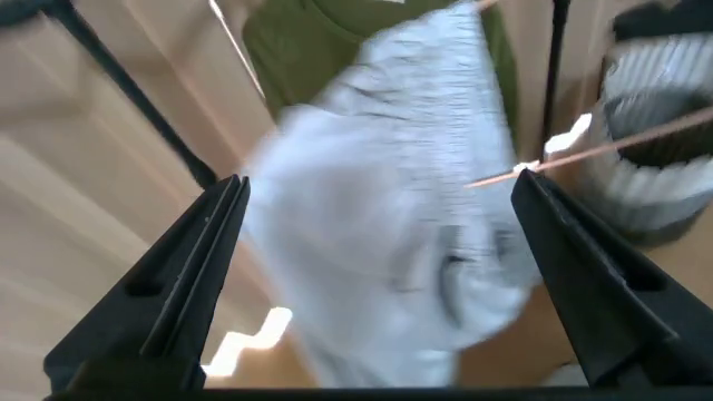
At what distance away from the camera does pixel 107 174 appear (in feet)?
2.285

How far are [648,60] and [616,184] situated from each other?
1.468ft

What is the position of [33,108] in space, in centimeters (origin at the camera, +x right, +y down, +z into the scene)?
(-50.3, -14.9, 57.3)

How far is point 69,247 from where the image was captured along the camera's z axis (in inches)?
30.87

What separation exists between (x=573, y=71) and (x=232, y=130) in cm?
102.5

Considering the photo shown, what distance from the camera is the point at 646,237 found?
3.186 ft

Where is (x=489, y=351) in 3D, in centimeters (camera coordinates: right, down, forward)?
(40.6, 43.5, 104.0)

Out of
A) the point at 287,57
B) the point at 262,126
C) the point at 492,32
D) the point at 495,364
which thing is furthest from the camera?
the point at 495,364

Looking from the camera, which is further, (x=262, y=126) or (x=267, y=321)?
(x=267, y=321)

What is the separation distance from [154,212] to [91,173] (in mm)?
157

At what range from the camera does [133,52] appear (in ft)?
1.990

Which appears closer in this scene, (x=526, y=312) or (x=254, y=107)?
(x=254, y=107)

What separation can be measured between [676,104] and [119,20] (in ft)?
4.752

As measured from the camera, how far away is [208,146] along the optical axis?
784mm

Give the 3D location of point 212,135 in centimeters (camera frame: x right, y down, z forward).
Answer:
(-29.8, -14.4, 78.4)

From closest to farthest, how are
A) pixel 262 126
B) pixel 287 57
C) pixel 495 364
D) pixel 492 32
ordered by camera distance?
pixel 492 32
pixel 287 57
pixel 262 126
pixel 495 364

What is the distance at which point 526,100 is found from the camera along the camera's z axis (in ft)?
3.573

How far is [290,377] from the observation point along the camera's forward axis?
122.5 cm

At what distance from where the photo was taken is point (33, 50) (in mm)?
548

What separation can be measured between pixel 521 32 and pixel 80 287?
1.251 metres

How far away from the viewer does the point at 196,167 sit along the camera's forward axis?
559mm

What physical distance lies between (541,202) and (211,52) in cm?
66.4
